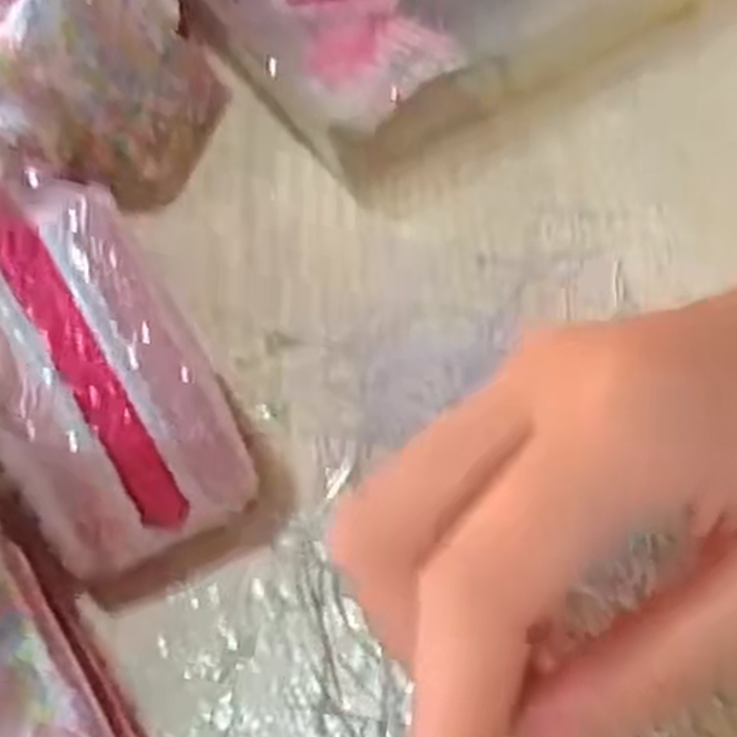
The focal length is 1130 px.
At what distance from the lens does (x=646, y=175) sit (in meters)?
0.35

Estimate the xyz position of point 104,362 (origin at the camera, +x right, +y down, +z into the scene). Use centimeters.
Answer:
(-5.9, -0.1, 27.5)

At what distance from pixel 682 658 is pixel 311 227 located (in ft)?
0.72

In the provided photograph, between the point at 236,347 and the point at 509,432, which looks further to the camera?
the point at 236,347

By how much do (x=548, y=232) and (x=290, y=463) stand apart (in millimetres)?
106

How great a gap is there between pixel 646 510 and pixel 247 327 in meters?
0.19

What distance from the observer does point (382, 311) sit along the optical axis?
34.2 centimetres

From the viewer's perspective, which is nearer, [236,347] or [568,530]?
[568,530]

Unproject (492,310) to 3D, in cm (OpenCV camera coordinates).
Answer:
(3.7, -1.7, 33.2)

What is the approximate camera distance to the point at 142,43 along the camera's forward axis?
0.39 meters

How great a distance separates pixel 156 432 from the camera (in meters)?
0.28

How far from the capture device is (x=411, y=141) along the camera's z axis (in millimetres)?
373

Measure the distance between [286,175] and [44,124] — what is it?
0.243ft

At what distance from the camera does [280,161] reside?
0.39 metres

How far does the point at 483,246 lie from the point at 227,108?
0.12 metres

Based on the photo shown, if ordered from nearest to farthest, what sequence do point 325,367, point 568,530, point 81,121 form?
point 568,530 → point 325,367 → point 81,121

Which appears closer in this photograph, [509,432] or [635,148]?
[509,432]

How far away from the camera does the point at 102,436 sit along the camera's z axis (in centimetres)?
28.0

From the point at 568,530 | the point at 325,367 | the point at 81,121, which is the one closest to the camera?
the point at 568,530

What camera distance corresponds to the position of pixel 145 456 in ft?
0.93

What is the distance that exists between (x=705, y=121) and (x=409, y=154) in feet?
0.32

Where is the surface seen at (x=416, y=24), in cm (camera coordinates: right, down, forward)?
(1.8, -11.6, 38.6)

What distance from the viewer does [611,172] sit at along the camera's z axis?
0.36m
